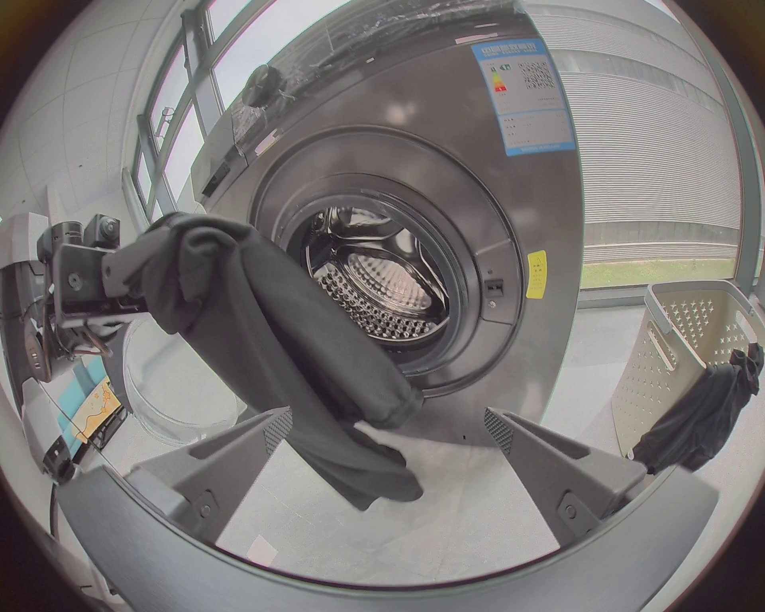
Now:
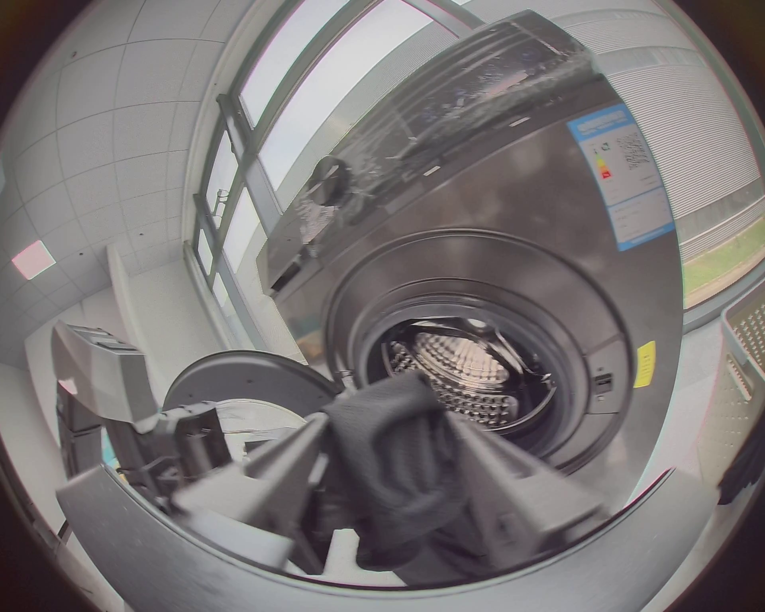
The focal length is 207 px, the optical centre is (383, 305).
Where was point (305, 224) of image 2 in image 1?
[236, 126]
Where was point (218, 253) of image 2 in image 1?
[158, 178]
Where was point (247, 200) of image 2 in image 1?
[193, 118]
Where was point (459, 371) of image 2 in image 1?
[383, 292]
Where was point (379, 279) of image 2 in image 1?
[295, 175]
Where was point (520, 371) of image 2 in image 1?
[442, 298]
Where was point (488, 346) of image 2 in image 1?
[414, 271]
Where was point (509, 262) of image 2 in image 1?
[404, 157]
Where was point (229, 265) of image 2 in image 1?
[169, 190]
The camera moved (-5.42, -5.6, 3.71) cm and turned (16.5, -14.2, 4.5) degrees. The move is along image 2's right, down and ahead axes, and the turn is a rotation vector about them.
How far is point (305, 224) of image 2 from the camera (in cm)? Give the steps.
In image 1: (236, 126)
Lens distortion: too large to triangulate
Depth ≈ 26.9 cm
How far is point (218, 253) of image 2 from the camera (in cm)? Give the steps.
In image 1: (158, 178)
Lens distortion: too large to triangulate
Depth ≈ 221.9 cm
